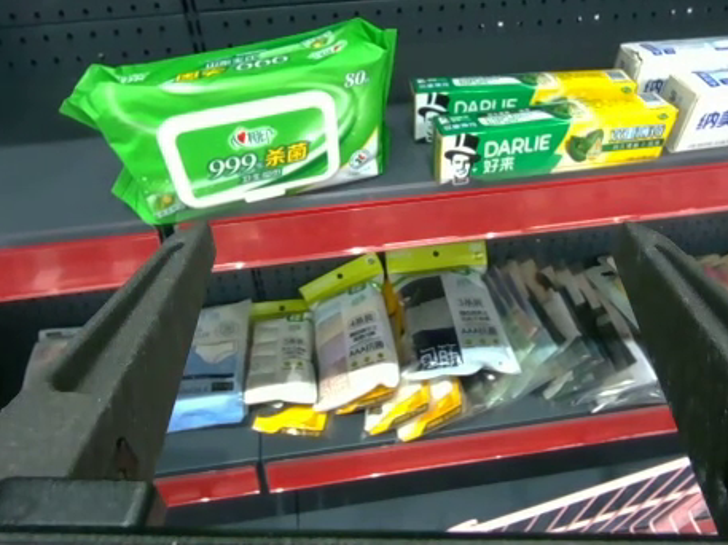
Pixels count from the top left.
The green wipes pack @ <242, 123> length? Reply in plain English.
around 189 millimetres
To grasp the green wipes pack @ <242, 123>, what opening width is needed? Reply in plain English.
Looks like 106 millimetres.
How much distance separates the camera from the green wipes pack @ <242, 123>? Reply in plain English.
About 342 millimetres from the camera.
